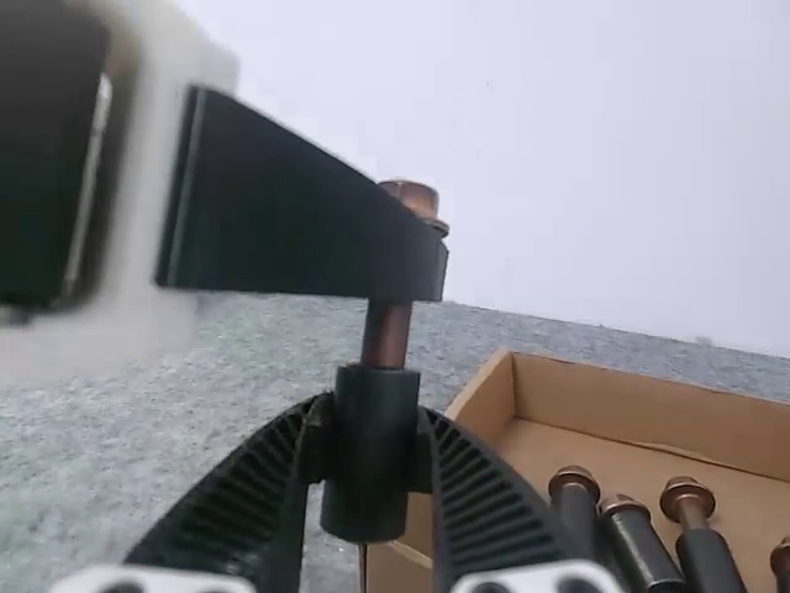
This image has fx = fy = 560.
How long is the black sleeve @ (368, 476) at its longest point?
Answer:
approx. 3 cm
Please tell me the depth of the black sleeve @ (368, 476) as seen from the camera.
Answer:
approx. 11 cm
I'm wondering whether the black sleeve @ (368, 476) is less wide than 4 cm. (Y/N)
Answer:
Y
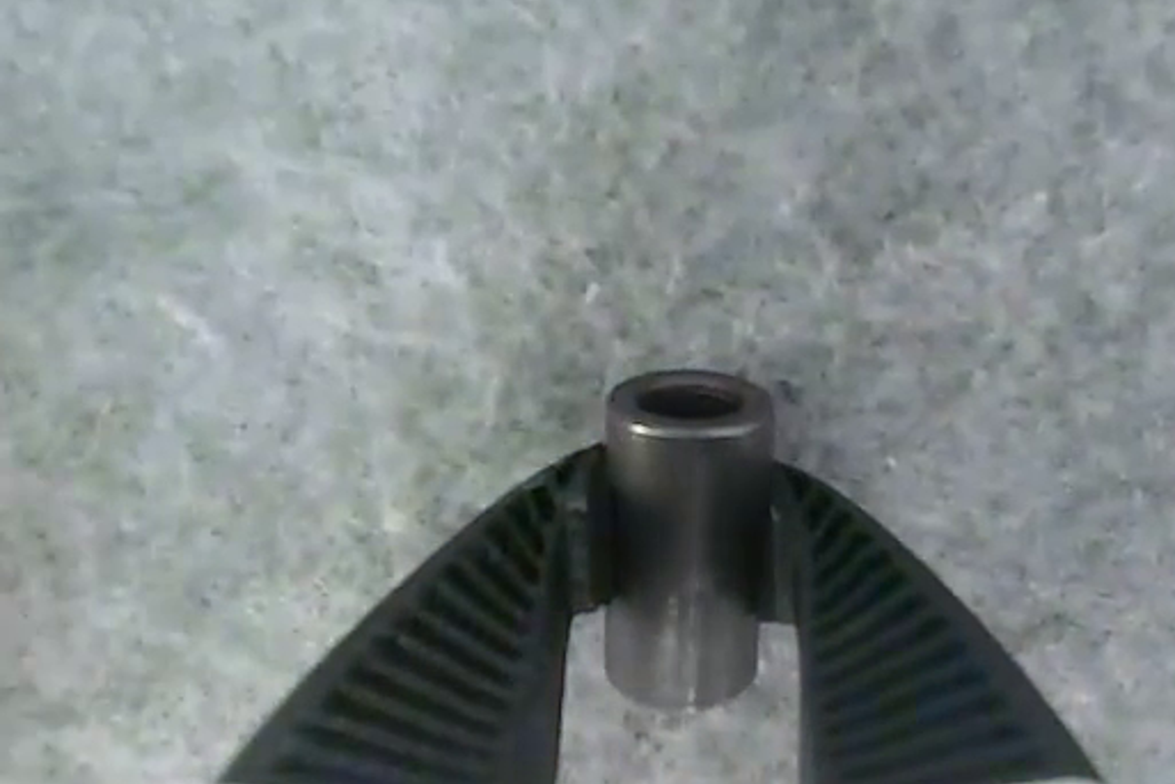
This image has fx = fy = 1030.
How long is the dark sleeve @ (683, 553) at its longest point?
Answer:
approx. 4 cm
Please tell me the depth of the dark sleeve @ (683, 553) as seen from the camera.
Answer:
approx. 11 cm
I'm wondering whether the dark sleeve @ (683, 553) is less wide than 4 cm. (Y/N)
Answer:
Y
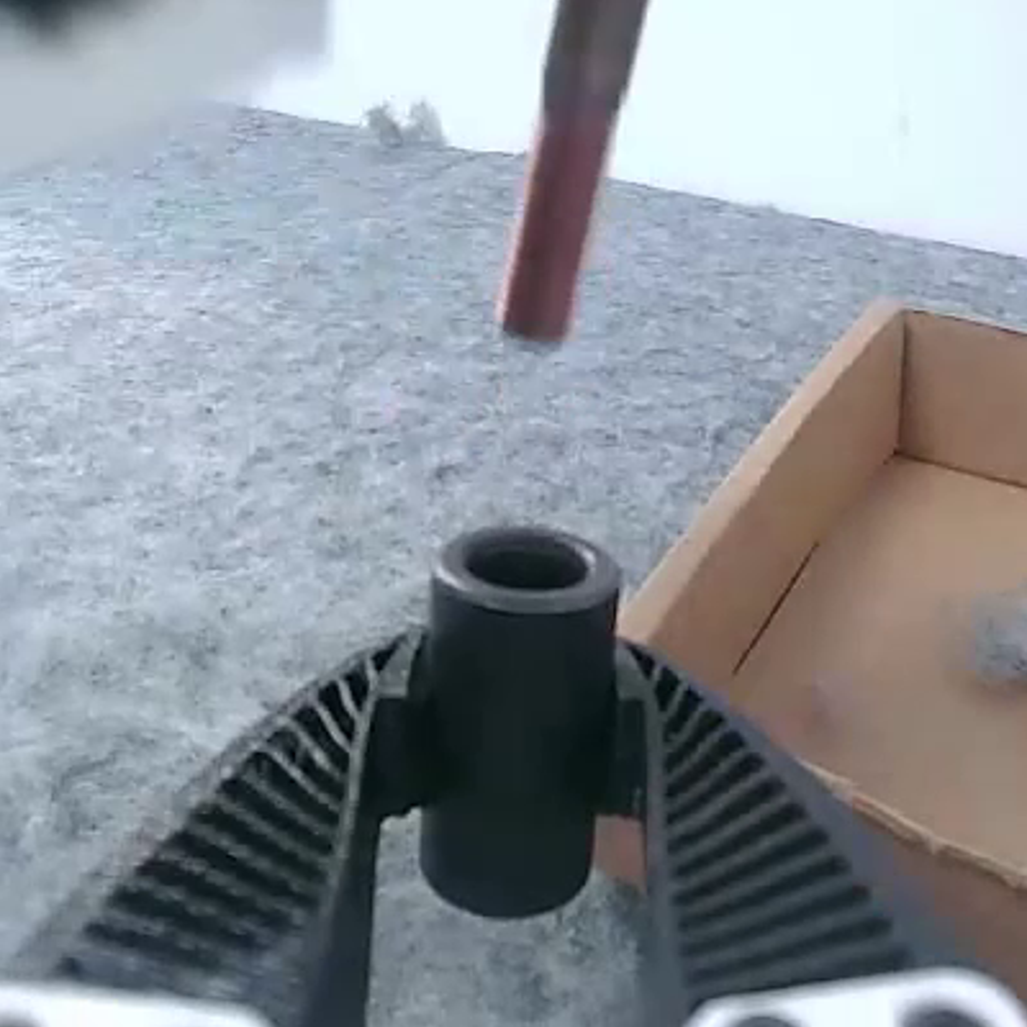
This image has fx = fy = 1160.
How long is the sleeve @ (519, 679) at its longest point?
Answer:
approx. 4 cm
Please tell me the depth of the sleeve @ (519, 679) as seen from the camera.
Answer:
approx. 11 cm
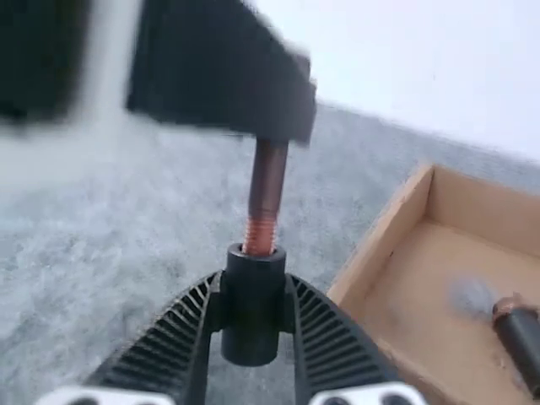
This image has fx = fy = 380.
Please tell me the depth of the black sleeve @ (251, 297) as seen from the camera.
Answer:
approx. 11 cm
